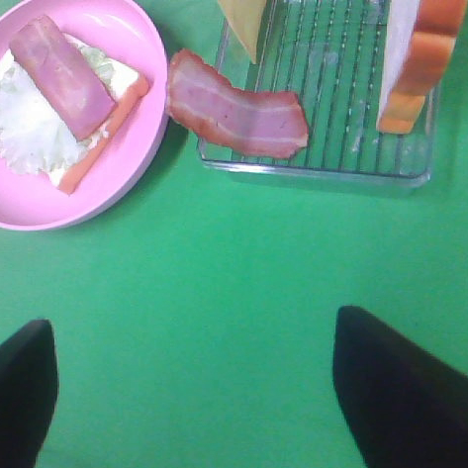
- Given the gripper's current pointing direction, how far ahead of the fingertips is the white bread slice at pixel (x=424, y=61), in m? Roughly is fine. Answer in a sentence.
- Only counting the approach direction, the white bread slice at pixel (x=424, y=61) is forward of the fingertip plane by 0.10 m.
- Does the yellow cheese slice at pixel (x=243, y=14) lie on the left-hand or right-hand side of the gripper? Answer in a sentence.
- With respect to the fingers, the yellow cheese slice at pixel (x=243, y=14) is located on the right.
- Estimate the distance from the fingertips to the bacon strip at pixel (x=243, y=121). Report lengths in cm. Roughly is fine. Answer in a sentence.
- The gap from the gripper tips to the bacon strip at pixel (x=243, y=121) is around 24 cm.
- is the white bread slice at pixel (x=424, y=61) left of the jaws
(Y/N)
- N
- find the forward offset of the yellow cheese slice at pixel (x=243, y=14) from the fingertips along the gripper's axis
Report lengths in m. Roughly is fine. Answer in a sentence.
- The yellow cheese slice at pixel (x=243, y=14) lies ahead of the gripper tips, along the gripper axis, by 0.29 m.
